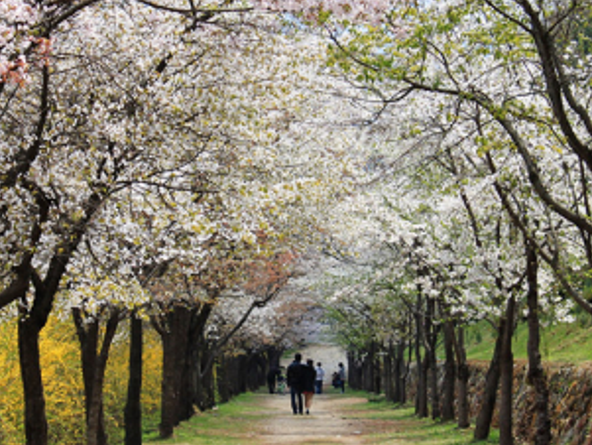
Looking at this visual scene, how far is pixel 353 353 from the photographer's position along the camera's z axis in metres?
73.9

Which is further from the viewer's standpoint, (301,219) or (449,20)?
(301,219)

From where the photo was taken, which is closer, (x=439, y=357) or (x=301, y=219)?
(x=301, y=219)

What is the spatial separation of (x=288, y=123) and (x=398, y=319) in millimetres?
21475

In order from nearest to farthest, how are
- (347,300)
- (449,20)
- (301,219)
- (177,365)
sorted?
(449,20) < (301,219) < (177,365) < (347,300)

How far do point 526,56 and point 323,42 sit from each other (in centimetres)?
258

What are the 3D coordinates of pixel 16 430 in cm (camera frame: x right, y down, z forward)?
(-477, 355, 1834)

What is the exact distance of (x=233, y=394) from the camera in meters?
59.3

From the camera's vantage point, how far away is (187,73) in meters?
13.2

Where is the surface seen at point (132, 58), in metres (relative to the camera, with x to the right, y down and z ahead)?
(-1.75, -1.76, 11.46)

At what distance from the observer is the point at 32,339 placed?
1344 centimetres

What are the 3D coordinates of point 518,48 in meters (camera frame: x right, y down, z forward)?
(2.63, -2.06, 12.61)

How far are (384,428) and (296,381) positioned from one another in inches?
249

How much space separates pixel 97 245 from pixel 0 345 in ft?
21.7

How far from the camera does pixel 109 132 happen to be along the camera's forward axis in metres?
11.0

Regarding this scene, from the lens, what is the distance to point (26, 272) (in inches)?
419

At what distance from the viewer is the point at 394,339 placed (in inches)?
1752

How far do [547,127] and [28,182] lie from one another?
6.24 metres

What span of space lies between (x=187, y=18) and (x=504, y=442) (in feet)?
37.0

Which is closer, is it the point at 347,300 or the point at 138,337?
the point at 138,337

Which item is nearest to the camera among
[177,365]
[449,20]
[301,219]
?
[449,20]

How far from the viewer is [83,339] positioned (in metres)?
17.2

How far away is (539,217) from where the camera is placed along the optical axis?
17625 mm
